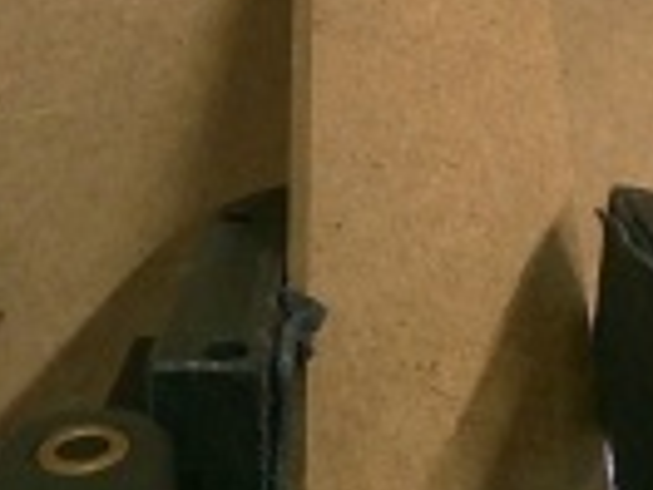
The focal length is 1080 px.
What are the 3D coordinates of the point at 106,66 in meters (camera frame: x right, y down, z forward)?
(-0.024, -0.019, 0.117)

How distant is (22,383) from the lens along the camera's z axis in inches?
4.50

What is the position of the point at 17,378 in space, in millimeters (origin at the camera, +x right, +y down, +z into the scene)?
(-32, 14, 114)

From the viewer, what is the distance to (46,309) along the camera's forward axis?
115 mm

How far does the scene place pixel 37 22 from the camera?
0.111 metres

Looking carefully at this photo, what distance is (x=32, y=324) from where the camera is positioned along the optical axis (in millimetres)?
115

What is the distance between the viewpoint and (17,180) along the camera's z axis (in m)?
0.112

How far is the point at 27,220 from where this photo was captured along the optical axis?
0.371 feet

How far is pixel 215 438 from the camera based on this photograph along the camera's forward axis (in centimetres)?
6.8

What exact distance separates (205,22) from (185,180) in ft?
0.060

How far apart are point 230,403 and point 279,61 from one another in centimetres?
6.6

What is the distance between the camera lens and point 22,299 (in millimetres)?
114

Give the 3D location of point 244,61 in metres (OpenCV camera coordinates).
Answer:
(-0.009, -0.021, 0.126)

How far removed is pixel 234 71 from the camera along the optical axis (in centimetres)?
12.6
